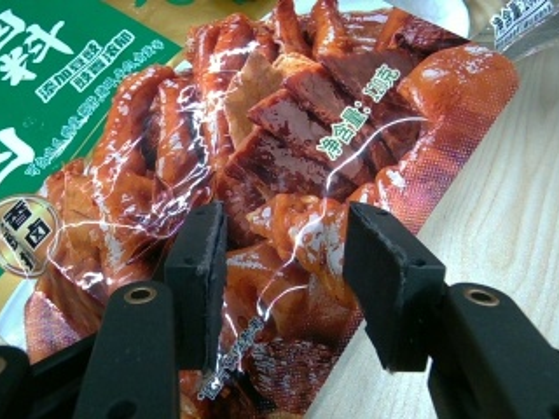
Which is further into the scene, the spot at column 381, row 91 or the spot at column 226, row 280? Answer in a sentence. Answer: Checking the spot at column 381, row 91 against the spot at column 226, row 280, the farther from the camera turns out to be the spot at column 381, row 91.
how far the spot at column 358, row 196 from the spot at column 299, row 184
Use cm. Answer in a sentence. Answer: distance from the spot at column 358, row 196 to the spot at column 299, row 184 is roughly 1.6cm
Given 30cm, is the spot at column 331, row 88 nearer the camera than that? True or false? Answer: true
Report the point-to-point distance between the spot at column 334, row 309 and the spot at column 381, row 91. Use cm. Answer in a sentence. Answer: The straight-line distance between the spot at column 334, row 309 and the spot at column 381, row 91 is 7.1cm.
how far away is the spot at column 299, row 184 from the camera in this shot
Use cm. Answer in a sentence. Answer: The spot at column 299, row 184 is at a depth of 10.3cm.
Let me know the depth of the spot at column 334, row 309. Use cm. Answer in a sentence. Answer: The range from the camera to the spot at column 334, row 309 is 9.9cm.
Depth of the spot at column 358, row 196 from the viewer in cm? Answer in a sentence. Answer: From where the picture was taken, the spot at column 358, row 196 is about 10.1cm away.
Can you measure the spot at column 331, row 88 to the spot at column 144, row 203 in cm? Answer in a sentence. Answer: distance from the spot at column 331, row 88 to the spot at column 144, row 203 is roughly 6.4cm
